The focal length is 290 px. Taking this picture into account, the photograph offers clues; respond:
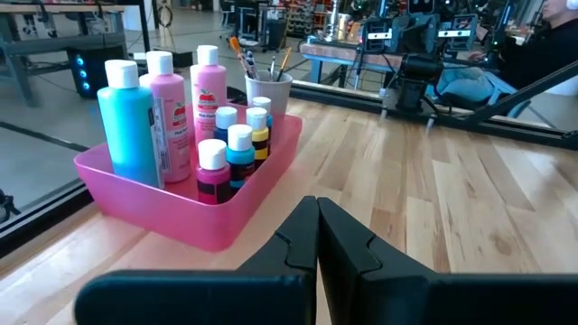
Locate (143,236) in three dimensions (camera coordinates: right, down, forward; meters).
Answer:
(-0.155, 0.076, 0.305)

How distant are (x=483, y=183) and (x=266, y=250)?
49.9 centimetres

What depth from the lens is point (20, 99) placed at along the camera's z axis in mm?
2790

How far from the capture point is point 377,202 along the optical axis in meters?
0.392

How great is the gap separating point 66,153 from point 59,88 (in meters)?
1.600

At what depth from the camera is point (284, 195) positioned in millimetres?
389

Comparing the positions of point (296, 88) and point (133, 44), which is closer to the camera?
point (296, 88)

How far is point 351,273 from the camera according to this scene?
0.213 ft

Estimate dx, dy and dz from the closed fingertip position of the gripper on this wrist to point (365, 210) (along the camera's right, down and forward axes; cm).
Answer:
(8.6, 4.0, 26.7)

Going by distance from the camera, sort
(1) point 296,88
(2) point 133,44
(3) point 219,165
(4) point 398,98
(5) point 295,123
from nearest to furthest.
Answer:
(3) point 219,165 < (5) point 295,123 < (4) point 398,98 < (1) point 296,88 < (2) point 133,44

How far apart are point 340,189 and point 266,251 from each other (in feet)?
1.161

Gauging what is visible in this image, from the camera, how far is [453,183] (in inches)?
17.72

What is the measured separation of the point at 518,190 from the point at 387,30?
1.139 ft

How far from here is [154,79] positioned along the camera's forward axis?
1.052 feet

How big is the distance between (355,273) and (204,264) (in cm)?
25.1

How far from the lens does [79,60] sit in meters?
2.903

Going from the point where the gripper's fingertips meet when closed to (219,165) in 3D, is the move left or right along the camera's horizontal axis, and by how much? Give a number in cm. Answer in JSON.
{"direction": "left", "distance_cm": 7.8}

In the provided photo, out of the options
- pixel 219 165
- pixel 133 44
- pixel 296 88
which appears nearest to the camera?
pixel 219 165

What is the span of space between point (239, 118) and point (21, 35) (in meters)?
3.580

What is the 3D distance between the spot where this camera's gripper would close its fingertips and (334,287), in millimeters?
33

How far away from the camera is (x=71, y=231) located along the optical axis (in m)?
0.303

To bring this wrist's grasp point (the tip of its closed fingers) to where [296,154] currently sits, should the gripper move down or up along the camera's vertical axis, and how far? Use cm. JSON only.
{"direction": "up", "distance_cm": 3.5}

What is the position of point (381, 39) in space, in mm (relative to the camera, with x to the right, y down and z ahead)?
(169, -233, 541)

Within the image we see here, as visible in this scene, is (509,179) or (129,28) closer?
(509,179)

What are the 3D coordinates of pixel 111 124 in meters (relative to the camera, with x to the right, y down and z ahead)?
(-0.173, -0.039, 0.280)

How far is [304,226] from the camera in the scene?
8.0cm

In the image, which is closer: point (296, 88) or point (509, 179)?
point (509, 179)
